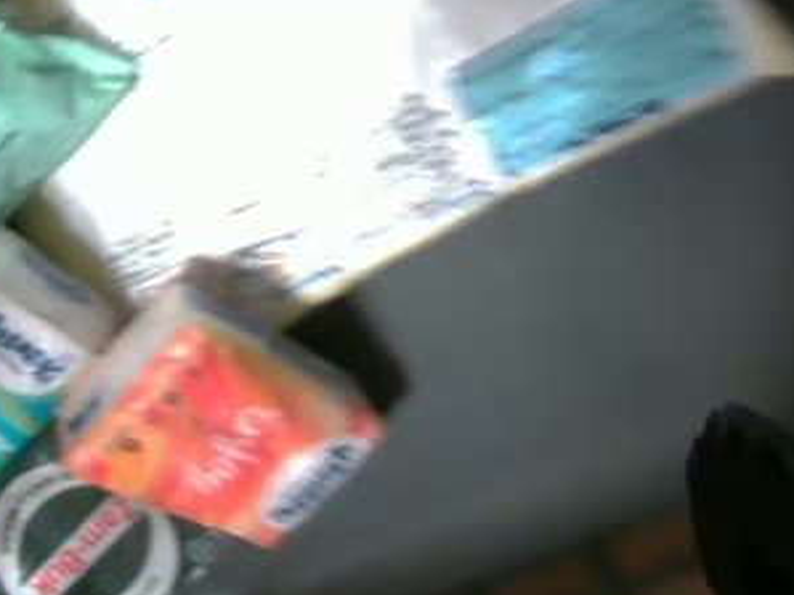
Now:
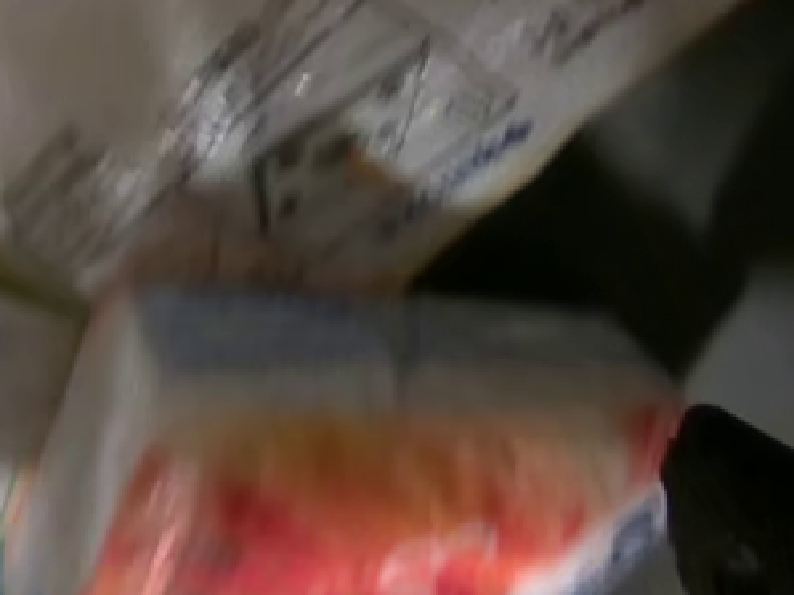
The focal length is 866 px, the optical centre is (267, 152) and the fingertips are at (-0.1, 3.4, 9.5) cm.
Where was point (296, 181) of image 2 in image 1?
[245, 264]
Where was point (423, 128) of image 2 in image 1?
[298, 258]
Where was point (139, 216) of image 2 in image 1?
[176, 264]
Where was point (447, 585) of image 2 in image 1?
[262, 439]
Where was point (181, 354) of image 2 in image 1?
[196, 304]
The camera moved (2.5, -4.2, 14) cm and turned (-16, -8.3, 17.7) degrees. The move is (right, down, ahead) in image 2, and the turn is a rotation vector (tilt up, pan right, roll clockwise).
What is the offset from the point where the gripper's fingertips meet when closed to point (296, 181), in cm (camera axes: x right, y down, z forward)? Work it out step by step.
Same point in image 1: (245, 264)
Lens distortion: small
With the camera's turn undone = (245, 264) rotated by (16, 8.3, -17.7) degrees = (368, 6)
Parallax in y = 6 − 181 = -175 px
Pixels from centre = 6 − 152 = -146 px
Depth = (focal length × move down − pixels from centre × move ahead) / parallax = (866 × (-4.2) − (-146) × 14) / (-175) = (-3637.2 − (-2044)) / (-175) = -1593.2 / (-175) = 9.1 cm
Right of the camera = (x − centre x) × depth / focal length = (296 − 267) × 9.1 / 866 = 0.3 cm
Down from the camera = (y − centre y) × depth / focal length = (181 − 152) × 9.1 / 866 = 0.3 cm
From the fingertips = (right, down, depth) − fingertips = (0.3, 0.3, 9.1) − (-0.1, 3.4, 9.5) = (0.4, -3.1, -0.4) cm
Between the fingers? no
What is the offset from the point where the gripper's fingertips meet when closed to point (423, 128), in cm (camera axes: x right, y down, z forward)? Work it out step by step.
Same point in image 1: (298, 258)
Lens distortion: small
With the camera's turn undone = (298, 258) rotated by (16, 8.3, -17.7) degrees = (418, -17)
Parallax in y = -17 − 128 = -145 px
Pixels from centre = -17 − 152 = -169 px
Depth = (focal length × move down − pixels from centre × move ahead) / parallax = (866 × (-4.2) − (-169) × 14) / (-145) = (-3637.2 − (-2366)) / (-145) = -1271.2 / (-145) = 8.8 cm
Right of the camera = (x − centre x) × depth / focal length = (423 − 267) × 8.8 / 866 = 1.6 cm
Down from the camera = (y − centre y) × depth / focal length = (128 − 152) × 8.8 / 866 = -0.2 cm
From the fingertips = (right, down, depth) − fingertips = (1.6, -0.2, 8.8) − (-0.1, 3.4, 9.5) = (1.7, -3.6, -0.7) cm
Between the fingers? no
